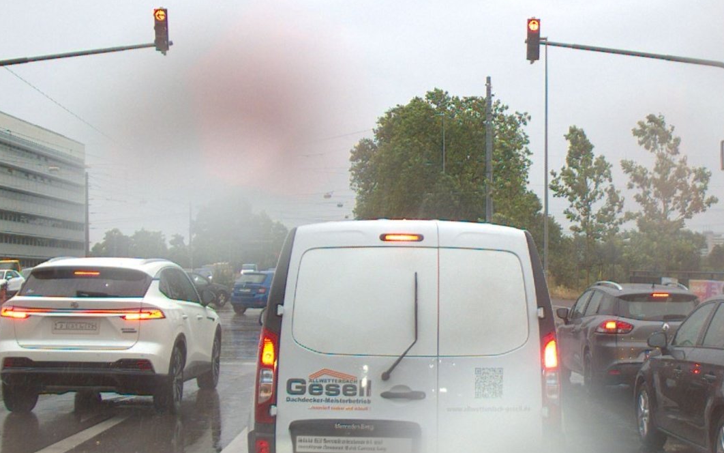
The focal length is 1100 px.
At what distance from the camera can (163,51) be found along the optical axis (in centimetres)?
2311

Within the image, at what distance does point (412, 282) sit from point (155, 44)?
60.7 feet

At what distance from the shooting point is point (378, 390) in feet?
18.8

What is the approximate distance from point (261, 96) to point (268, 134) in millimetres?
222

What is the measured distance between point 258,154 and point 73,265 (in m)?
6.54

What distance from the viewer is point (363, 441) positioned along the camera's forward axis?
567 centimetres

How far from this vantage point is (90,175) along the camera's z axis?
1155cm

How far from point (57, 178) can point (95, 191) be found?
0.41 meters

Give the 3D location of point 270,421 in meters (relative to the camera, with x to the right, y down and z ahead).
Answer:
(-0.47, 0.97, 5.73)

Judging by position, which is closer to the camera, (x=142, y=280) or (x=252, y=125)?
(x=252, y=125)

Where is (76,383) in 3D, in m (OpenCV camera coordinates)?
(-2.85, 1.50, 11.19)

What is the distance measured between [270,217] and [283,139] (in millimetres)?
397

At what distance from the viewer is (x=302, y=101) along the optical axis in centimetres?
584

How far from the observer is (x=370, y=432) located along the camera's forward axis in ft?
18.7

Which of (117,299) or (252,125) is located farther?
(117,299)

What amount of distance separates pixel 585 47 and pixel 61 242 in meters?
14.5

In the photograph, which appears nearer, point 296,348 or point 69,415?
point 296,348

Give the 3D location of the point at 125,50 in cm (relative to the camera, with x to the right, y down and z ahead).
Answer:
(-488, -346, 2332)

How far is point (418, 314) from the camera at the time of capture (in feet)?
18.9

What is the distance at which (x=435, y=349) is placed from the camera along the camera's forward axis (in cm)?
571

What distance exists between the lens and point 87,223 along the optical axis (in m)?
11.5
